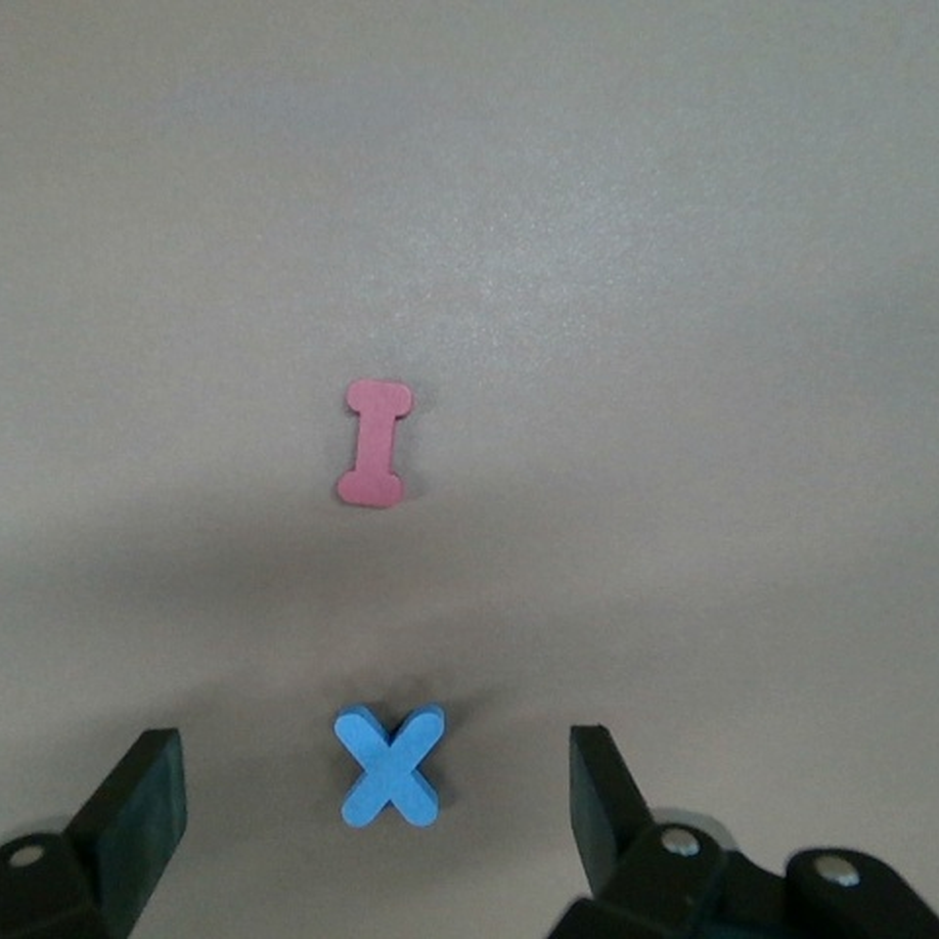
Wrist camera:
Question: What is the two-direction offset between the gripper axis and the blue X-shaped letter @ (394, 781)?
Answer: In gripper coordinates, pointing the fingers straight at the blue X-shaped letter @ (394, 781) calls for a shift of 3 millimetres right and 26 millimetres down.

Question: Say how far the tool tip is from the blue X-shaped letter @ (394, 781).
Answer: Around 43 millimetres to the blue X-shaped letter @ (394, 781).

